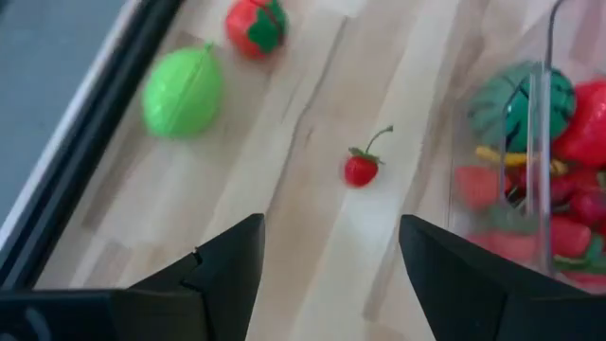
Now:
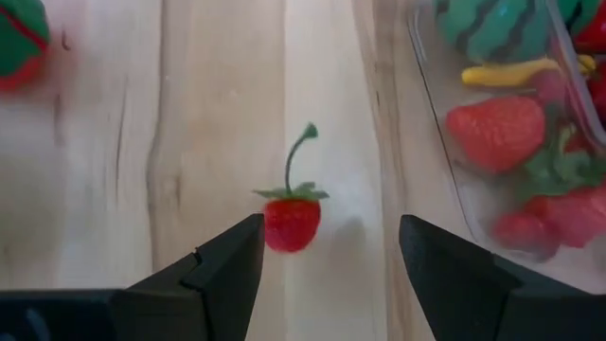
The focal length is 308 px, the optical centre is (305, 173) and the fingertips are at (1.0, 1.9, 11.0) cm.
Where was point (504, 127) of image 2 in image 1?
[486, 187]
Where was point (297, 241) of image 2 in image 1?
[359, 182]
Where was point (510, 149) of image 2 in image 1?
[486, 200]
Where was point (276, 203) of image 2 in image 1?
[357, 157]
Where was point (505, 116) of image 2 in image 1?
[489, 181]
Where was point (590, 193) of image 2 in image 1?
[521, 236]
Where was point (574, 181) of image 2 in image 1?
[515, 227]
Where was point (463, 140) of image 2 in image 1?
[462, 186]
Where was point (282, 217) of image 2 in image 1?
[358, 166]
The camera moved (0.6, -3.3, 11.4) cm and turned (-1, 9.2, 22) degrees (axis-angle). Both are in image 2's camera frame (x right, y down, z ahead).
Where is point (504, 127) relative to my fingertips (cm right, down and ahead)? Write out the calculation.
Same point in image 1: (486, 187)
Lens distortion: small
Without the rotation = (486, 187) rotated by (1, -9.2, -22) degrees = (418, 126)
Shift in x = 418 − 504 = -86 px
Pixels from centre = 418 − 305 = 113 px
Depth = (focal length × move right − pixels from centre × move ahead) ÷ shift = (308 × 0.6 − 113 × 11.4) ÷ (-86) = (184.8 − 1288.2) ÷ (-86) = -1103.4 ÷ (-86) = 12.8 cm
Right of the camera = (x − centre x) × depth ÷ focal length = (504 − 305) × 12.8 ÷ 308 = 8.3 cm
Down from the camera = (y − centre y) × depth ÷ focal length = (127 − 173) × 12.8 ÷ 308 = -1.9 cm
Offset = (right, down, depth) − fingertips = (8.3, -1.9, 12.8) − (1.0, 1.9, 11.0) = (7.3, -3.8, 1.8) cm
Between the fingers? no
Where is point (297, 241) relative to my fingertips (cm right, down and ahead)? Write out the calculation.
Same point in image 1: (359, 182)
Lens distortion: small
Without the rotation = (359, 182) rotated by (1, -9.2, -22) degrees = (309, 165)
Shift in y = 165 − 241 = -76 px
Pixels from centre = 165 − 173 = -8 px
Depth = (focal length × move down − pixels from centre × move ahead) ÷ shift = (308 × (-3.3) − (-8) × 11.4) ÷ (-76) = (-1016.4 − (-91.2)) ÷ (-76) = -925.2 ÷ (-76) = 12.2 cm
Right of the camera = (x − centre x) × depth ÷ focal length = (297 − 305) × 12.2 ÷ 308 = -0.3 cm
Down from the camera = (y − centre y) × depth ÷ focal length = (241 − 173) × 12.2 ÷ 308 = 2.7 cm
Offset = (right, down, depth) − fingertips = (-0.3, 2.7, 12.2) − (1.0, 1.9, 11.0) = (-1.3, 0.8, 1.2) cm
Between the fingers? maybe
